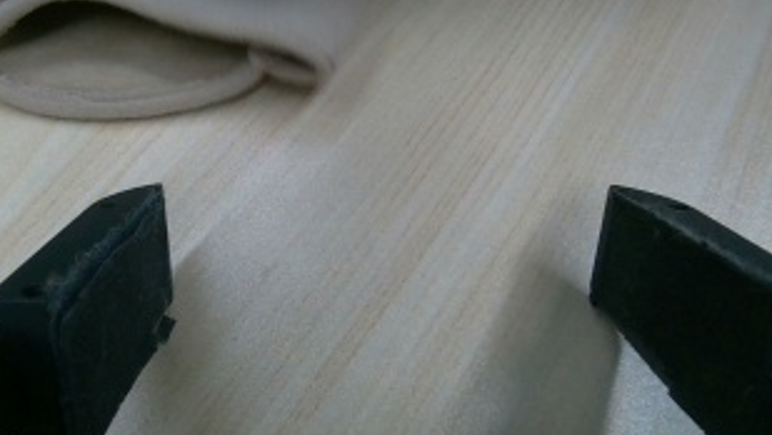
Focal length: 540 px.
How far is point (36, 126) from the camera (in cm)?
12.3
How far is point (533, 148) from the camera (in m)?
0.12
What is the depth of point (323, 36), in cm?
12.2
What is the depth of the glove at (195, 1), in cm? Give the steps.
True span ≈ 8.3 cm
Edges: (6, 1), (363, 1)
Span in pixels = 363 - 6 = 357 px
Depth = focal length · true span / span in pixels = 540 · 8.3 / 357 = 12.6 cm
